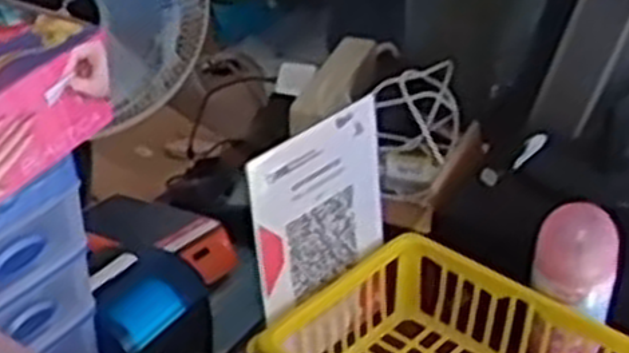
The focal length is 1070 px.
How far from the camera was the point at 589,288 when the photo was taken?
2.805 feet

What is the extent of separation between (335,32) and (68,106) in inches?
73.97

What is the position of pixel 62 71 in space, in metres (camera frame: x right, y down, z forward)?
(-0.151, -0.063, 0.641)

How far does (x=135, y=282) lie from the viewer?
85.5cm

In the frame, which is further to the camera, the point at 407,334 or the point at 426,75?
the point at 426,75

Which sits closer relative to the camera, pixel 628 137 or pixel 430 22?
pixel 628 137

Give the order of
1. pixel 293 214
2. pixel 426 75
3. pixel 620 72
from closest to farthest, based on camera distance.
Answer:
pixel 293 214, pixel 620 72, pixel 426 75

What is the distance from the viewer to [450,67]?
1.108m

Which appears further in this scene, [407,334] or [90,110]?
[407,334]

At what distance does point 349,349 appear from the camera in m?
0.904

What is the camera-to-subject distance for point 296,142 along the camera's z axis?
82.3 cm

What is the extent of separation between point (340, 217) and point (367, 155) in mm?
57

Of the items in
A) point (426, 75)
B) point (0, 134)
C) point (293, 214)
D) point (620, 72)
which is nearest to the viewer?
point (0, 134)

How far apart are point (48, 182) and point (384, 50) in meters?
0.674

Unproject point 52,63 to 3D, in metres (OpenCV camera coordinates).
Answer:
(-0.156, -0.067, 0.636)

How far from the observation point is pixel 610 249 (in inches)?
33.41

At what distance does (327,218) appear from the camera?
862mm

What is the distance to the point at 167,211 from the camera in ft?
3.330

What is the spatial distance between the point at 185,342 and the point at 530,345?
0.287 metres

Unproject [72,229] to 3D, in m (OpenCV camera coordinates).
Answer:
(-0.170, 0.037, 0.743)

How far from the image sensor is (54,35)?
25.90 inches

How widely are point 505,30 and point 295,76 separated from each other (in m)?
0.245

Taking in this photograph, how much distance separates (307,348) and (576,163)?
30.5 centimetres
